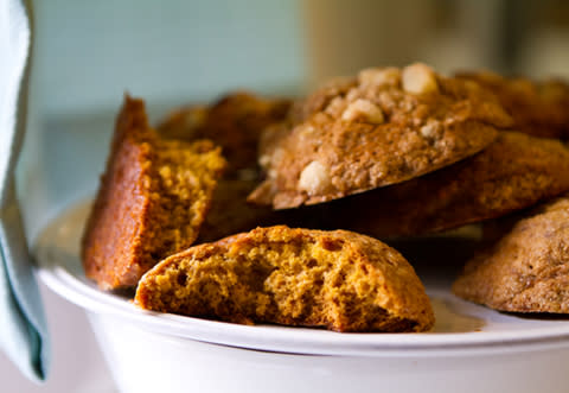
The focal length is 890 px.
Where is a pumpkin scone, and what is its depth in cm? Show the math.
Location: (292, 283)
Endpoints: (145, 276), (422, 287)
Size in pixels = √((422 - 145)² + (287 - 276)²) = 277 px
Real size ≈ 7.3 cm
Depth = focal length · real size / size in pixels = 890 · 7.3 / 277 = 23.5 cm
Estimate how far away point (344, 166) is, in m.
0.255
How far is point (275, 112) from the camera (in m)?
0.329
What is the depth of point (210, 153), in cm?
27.4
